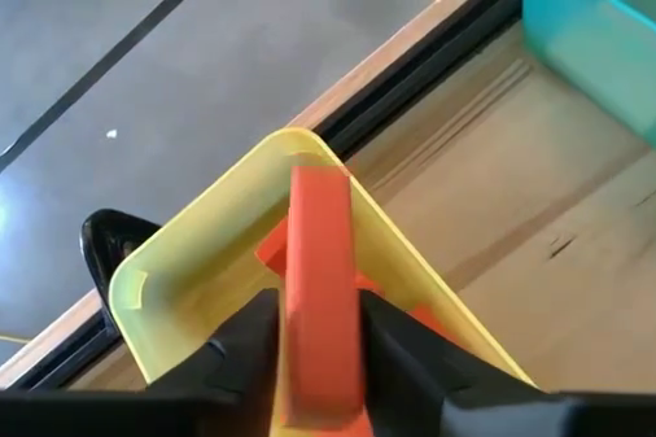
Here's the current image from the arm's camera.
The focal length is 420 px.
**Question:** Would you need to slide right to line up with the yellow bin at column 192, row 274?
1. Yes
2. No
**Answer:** 2.

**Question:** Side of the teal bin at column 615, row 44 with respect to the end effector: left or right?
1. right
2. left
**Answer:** 1.

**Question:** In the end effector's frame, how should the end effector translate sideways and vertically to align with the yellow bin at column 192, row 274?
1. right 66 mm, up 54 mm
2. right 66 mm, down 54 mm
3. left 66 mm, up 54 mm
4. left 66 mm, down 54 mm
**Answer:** 4.

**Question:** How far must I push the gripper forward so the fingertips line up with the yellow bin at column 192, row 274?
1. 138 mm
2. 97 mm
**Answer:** 1.

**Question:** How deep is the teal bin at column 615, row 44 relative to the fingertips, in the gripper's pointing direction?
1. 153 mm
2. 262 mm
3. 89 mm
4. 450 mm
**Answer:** 3.

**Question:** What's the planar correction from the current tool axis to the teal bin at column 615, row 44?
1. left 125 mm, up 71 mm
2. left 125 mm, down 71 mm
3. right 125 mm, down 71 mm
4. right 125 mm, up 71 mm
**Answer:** 4.

